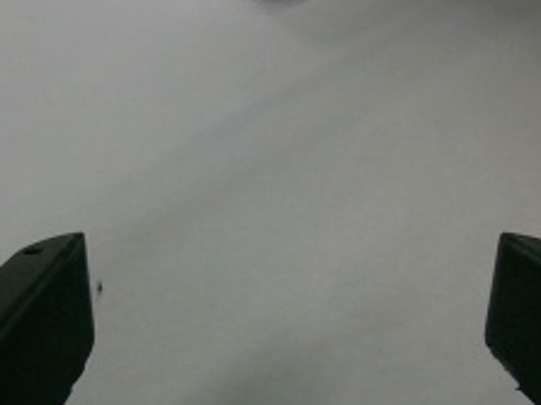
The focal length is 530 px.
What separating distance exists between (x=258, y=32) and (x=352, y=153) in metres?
0.07

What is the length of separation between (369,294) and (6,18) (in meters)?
0.20

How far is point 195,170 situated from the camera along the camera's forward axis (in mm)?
180

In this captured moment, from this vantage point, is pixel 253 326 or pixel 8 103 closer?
pixel 253 326

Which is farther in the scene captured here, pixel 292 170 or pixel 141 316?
pixel 292 170

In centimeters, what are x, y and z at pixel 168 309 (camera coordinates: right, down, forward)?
(-3.0, 3.1, 15.1)

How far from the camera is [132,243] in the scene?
6.44 inches

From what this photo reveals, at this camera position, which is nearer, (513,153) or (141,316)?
(141,316)

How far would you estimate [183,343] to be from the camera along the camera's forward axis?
0.476ft

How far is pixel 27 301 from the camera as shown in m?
0.07

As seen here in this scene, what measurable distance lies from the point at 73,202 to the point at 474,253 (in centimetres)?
12.9

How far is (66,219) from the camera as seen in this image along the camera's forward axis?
169 millimetres

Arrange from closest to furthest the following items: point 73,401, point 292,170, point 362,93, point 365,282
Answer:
point 73,401
point 365,282
point 292,170
point 362,93

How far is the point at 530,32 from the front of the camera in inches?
8.66

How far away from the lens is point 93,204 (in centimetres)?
17.2

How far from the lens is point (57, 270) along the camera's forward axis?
0.08 m

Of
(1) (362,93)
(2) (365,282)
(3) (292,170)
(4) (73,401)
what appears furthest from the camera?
(1) (362,93)

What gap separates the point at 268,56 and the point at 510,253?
0.15 meters

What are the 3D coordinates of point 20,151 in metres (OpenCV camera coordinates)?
(-0.090, -0.018, 0.185)

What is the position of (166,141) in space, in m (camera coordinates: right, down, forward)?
(-0.037, -0.021, 0.188)

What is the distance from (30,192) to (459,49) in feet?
0.56

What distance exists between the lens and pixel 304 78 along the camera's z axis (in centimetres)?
20.5

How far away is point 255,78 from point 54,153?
80mm
